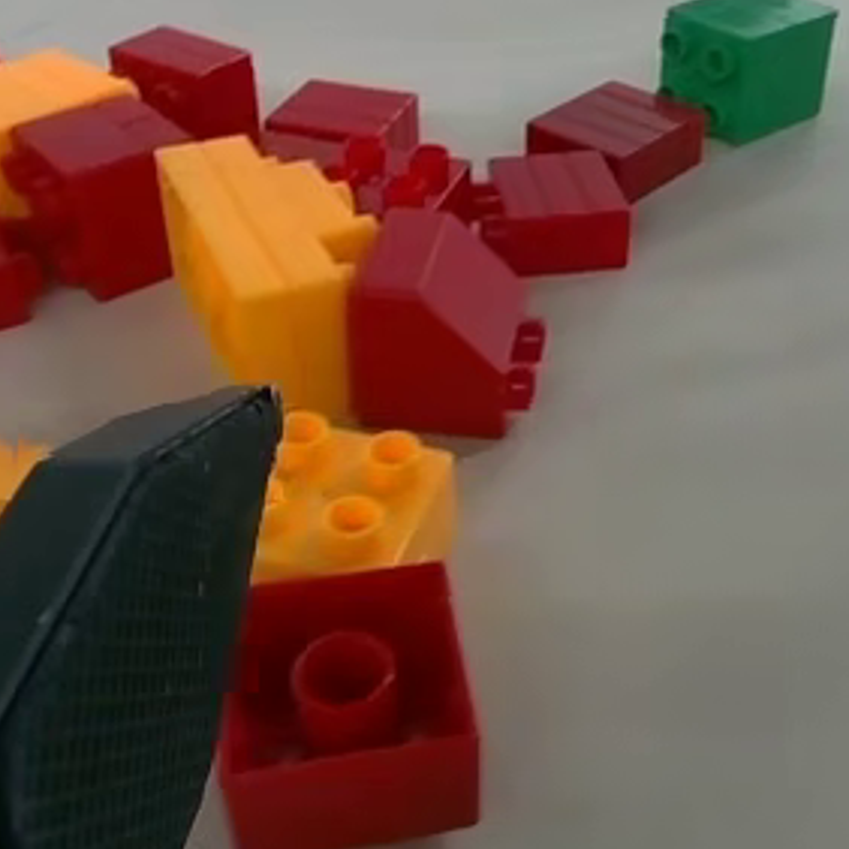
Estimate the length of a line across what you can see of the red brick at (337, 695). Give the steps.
Physical span ≈ 3.1 cm
Endpoints: (317, 579), (363, 843)
Span in pixels = sqrt((363 - 317)^2 + (843 - 579)^2) = 268 px
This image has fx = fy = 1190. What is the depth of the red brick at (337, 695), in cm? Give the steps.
Depth = focal length * physical span / span in pixels = 1190 * 3.1 / 268 = 13.8 cm
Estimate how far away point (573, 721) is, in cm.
15.5
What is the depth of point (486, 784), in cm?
14.7
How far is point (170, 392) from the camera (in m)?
0.221
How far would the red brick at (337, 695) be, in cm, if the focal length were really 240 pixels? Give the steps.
Depth = focal length * physical span / span in pixels = 240 * 3.1 / 268 = 2.8 cm
